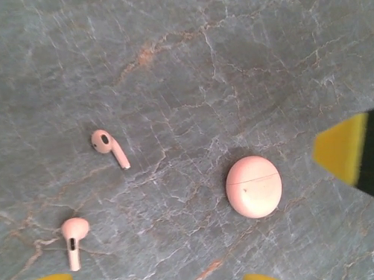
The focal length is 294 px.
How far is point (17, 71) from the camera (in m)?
0.181
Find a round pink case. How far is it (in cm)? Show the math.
Location: (255, 186)
Opposite edges: (254, 156), (254, 218)
Apparent size = 218 - 156 = 62 px
Actual size: about 4.9 cm
Depth = focal length * actual size / apparent size = 294 * 4.9 / 62 = 23.2 cm
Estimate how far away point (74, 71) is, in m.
0.196
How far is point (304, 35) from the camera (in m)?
0.296
